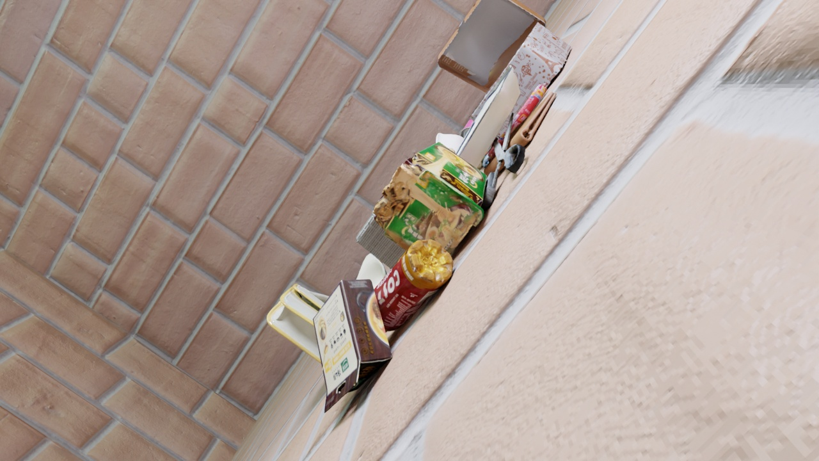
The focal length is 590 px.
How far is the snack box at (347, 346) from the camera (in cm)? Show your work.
Endpoints: (343, 280), (357, 389)
Actual size ≈ 13.3 cm
Apparent size = √((357 − 343)² + (389 − 280)²) = 110 px
Distance from the camera = focal length × actual size / apparent size = 590 × 13.3 / 110 = 71.3 cm
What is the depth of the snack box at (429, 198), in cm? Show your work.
Endpoints: (464, 160), (402, 248)
Actual size ≈ 13.5 cm
Apparent size = √((464 − 402)² + (248 − 160)²) = 108 px
Distance from the camera = focal length × actual size / apparent size = 590 × 13.5 / 108 = 73.8 cm
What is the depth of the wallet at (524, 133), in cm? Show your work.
Endpoints: (550, 91), (487, 176)
Actual size ≈ 14.9 cm
Apparent size = √((550 − 487)² + (176 − 91)²) = 106 px
Distance from the camera = focal length × actual size / apparent size = 590 × 14.9 / 106 = 82.9 cm
